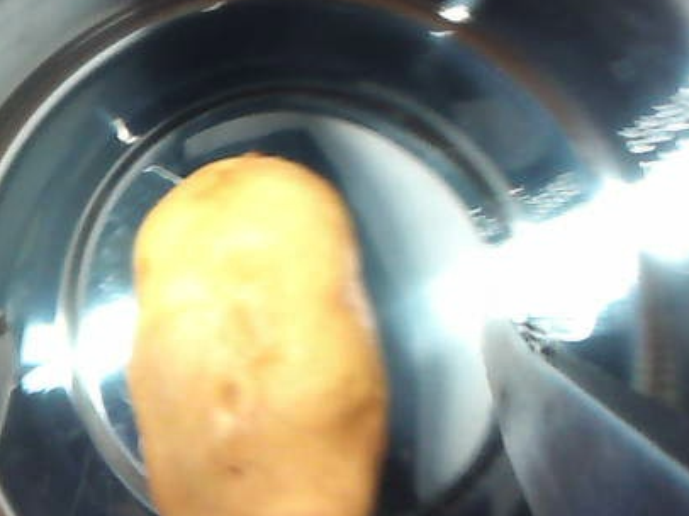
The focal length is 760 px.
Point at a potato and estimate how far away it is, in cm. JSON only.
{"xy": [257, 435], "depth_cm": 9.9}
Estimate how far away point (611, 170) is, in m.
0.199
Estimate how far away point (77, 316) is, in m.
0.227
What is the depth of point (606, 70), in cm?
18.7
